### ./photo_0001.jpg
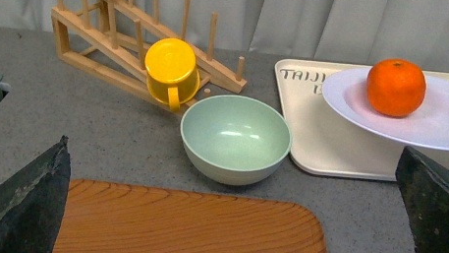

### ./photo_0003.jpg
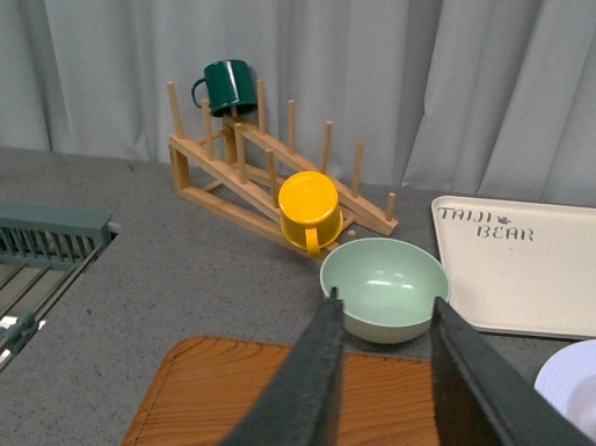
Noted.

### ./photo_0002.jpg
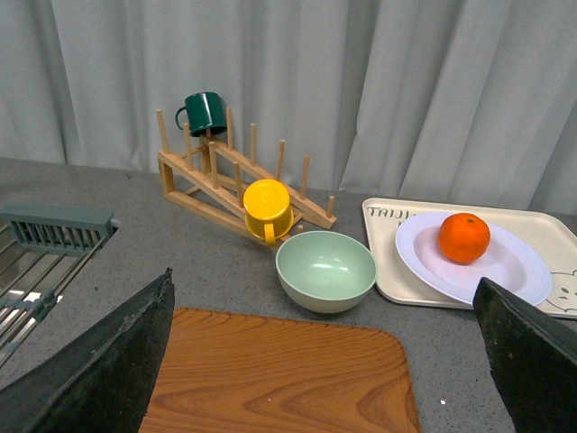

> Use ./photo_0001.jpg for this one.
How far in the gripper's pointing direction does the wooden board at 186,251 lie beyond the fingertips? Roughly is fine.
The wooden board at 186,251 is 18 cm ahead.
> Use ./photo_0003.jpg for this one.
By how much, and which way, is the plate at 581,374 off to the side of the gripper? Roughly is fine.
I'd say 22 cm to the right.
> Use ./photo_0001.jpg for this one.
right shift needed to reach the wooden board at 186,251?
Nope
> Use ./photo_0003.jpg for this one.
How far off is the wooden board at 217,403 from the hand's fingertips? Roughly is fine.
Roughly 35 cm.
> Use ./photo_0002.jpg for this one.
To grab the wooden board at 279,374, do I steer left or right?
Left!
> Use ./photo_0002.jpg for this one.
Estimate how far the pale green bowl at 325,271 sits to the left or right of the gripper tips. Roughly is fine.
About 5 cm to the right.
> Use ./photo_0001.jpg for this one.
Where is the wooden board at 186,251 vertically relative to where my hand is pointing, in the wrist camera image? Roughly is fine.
A correction of 28 cm down.
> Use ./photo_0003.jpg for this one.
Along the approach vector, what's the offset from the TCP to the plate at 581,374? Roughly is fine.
Close to 23 cm.
